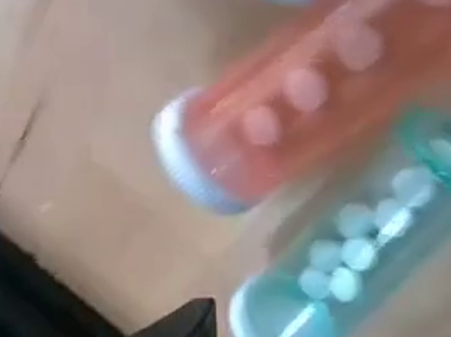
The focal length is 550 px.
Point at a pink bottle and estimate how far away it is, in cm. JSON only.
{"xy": [396, 27], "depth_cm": 9.8}
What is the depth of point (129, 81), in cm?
13.0
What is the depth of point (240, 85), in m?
0.11
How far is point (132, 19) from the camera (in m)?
0.12
